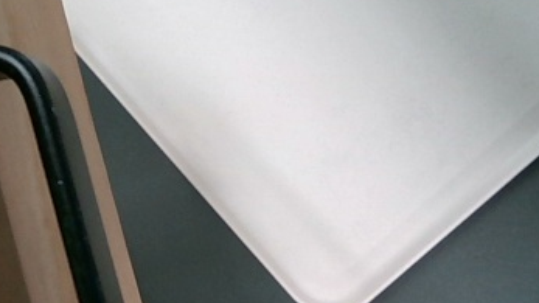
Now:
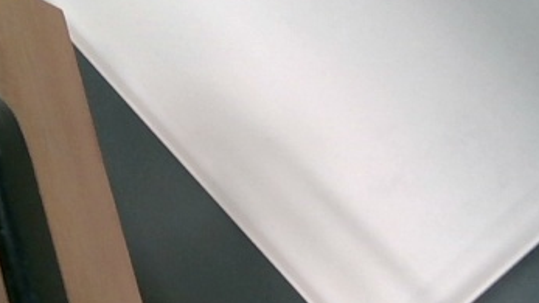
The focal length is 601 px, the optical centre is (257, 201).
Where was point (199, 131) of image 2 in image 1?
[163, 101]
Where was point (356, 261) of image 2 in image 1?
[308, 228]
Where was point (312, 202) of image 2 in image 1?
[270, 173]
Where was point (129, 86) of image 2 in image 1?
[94, 54]
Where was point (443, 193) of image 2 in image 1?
[389, 168]
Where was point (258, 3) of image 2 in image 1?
out of view
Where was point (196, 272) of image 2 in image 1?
[156, 236]
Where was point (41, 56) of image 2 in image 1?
[42, 25]
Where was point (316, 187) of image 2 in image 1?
[273, 159]
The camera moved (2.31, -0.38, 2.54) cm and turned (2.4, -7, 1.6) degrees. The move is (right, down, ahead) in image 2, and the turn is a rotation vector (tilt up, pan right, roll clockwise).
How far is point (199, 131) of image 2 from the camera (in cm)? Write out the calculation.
Same point in image 1: (163, 101)
Lens distortion: small
With the camera's turn undone = (163, 101) rotated by (-2.4, 7, -1.6) degrees = (235, 129)
Parallax in x = 235 - 199 = 36 px
Pixels from centre = 235 - 257 = -22 px
Depth = (focal length * move right - pixels from centre * move ahead) / parallax = (601 * 2.31 - (-22) * 2.54) / 36 = (1388.31 - (-55.88)) / 36 = 1444.19 / 36 = 40.1 cm
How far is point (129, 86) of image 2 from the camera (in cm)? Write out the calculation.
Same point in image 1: (94, 54)
Lens distortion: small
With the camera's turn undone = (94, 54) rotated by (-2.4, 7, -1.6) degrees = (168, 87)
Parallax in x = 168 - 129 = 39 px
Pixels from centre = 168 - 257 = -89 px
Depth = (focal length * move right - pixels from centre * move ahead) / parallax = (601 * 2.31 - (-89) * 2.54) / 39 = (1388.31 - (-226.06)) / 39 = 1614.37 / 39 = 41.4 cm
